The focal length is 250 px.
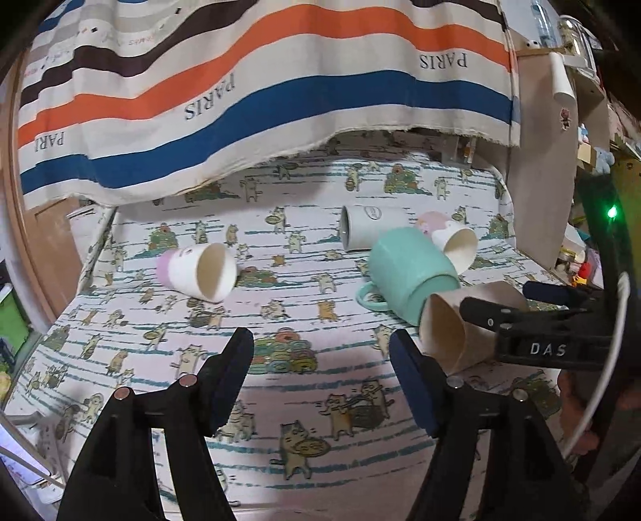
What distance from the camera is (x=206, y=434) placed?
6.1cm

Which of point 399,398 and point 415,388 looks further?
point 399,398

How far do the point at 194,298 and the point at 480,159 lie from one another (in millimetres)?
699

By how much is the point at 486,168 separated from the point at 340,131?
0.39m

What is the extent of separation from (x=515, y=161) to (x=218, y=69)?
656 mm

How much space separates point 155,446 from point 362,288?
0.30 metres

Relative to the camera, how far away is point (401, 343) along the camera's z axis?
0.11m

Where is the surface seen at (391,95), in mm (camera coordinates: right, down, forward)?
(118, -284, 321)

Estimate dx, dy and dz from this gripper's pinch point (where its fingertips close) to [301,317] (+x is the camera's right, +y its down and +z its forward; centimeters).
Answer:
(-2.0, 2.4, 15.6)

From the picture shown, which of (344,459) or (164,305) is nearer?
(344,459)

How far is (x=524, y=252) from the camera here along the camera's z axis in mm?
426

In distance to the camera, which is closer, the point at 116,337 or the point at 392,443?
the point at 392,443

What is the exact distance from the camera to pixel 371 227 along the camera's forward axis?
0.39 meters

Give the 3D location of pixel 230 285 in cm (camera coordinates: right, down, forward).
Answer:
(-12.7, 2.5, 33.5)

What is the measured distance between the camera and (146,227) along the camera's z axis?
0.42 m

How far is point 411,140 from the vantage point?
0.56 m

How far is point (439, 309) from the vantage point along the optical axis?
208 millimetres

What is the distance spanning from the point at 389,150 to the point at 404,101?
0.19 metres

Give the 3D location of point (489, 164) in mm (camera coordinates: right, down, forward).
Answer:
(433, -262, 476)

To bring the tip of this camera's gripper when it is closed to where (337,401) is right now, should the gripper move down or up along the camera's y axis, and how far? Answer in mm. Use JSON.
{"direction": "down", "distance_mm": 79}

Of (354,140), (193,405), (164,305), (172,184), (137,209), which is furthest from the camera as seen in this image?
(354,140)

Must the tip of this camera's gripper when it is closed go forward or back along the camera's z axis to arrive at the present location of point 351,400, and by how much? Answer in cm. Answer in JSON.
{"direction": "forward", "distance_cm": 5.7}

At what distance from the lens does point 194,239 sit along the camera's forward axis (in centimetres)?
43.9

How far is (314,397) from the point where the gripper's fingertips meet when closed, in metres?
0.10

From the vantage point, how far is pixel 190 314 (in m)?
0.29

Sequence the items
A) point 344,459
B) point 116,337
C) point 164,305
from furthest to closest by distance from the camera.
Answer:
point 164,305
point 116,337
point 344,459

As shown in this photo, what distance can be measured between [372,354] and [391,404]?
0.06m
